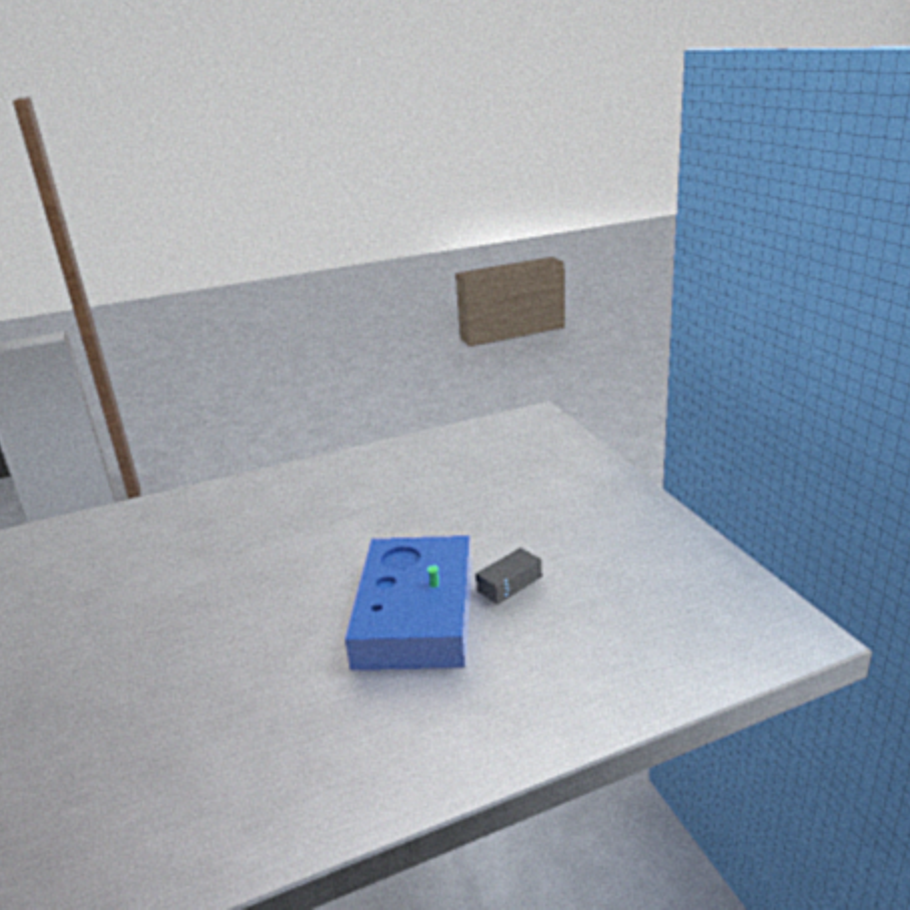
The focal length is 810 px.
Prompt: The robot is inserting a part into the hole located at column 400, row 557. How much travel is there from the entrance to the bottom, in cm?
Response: 0.7 centimeters

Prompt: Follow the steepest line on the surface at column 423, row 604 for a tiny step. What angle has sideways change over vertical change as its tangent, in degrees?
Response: 90°

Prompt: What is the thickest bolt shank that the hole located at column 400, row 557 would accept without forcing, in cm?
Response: 3.6 centimeters

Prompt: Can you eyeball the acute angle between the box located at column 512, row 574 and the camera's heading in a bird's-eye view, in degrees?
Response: 52°

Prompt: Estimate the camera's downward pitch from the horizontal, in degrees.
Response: 28°

